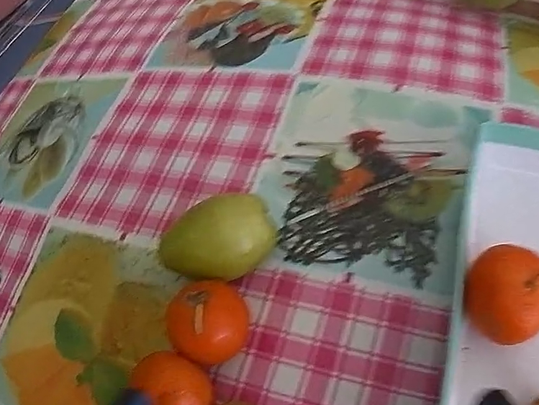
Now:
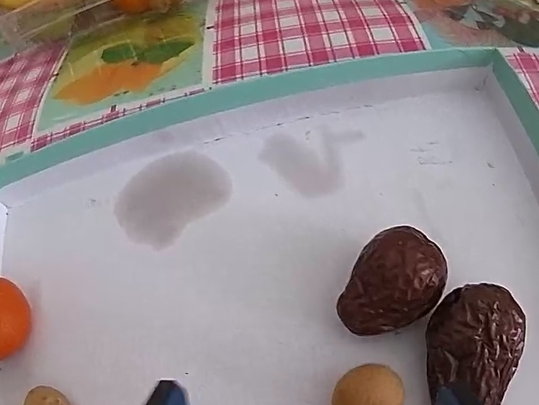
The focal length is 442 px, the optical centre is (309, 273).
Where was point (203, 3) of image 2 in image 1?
out of view
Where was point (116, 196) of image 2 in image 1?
out of view
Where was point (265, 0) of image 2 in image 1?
out of view
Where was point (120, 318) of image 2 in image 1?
out of view
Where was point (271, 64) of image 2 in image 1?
out of view
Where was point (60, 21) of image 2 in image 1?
out of view
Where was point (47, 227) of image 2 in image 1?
out of view
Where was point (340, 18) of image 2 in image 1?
out of view
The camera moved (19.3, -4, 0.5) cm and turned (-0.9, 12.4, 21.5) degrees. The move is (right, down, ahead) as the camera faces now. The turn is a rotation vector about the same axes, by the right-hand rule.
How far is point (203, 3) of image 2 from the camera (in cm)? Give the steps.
In image 1: out of view, so can't triangulate
Estimated depth ≈ 26.8 cm
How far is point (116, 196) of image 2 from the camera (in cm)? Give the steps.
In image 1: out of view, so can't triangulate
Estimated depth ≈ 20.8 cm
